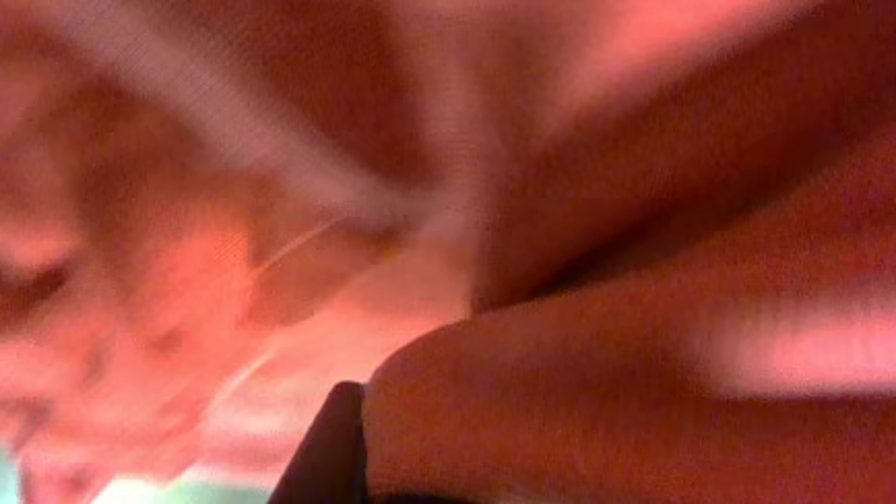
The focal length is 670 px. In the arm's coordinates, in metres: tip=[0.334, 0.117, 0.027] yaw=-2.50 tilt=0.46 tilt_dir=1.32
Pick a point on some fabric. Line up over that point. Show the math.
Fabric: pixel (176, 60)
Going straight down, the gripper lands at: (437, 267)
Gap right in the image ≈ -0.041 m
Gap up in the image ≈ 0.035 m
Image right, in the arm's axes = (cos(yaw), sin(yaw)) = (cos(-2.50), sin(-2.50)) = (-0.801, -0.598)
Image up, in the arm's axes = (-sin(yaw), cos(yaw)) = (0.598, -0.801)
Move = gap right * image right + gap up * image up = -0.041 * (-0.801, -0.598) + 0.035 * (0.598, -0.801) = (0.054, -0.004) m
Target = tip + move = (0.334, 0.117) + (0.054, -0.004) = (0.388, 0.113) m
Distance to move = sqrt(0.054^2 + (-0.004)^2) = 0.054 m
Lined up before moving (within 0.02 m)? 0.054 >= 0.02, so no
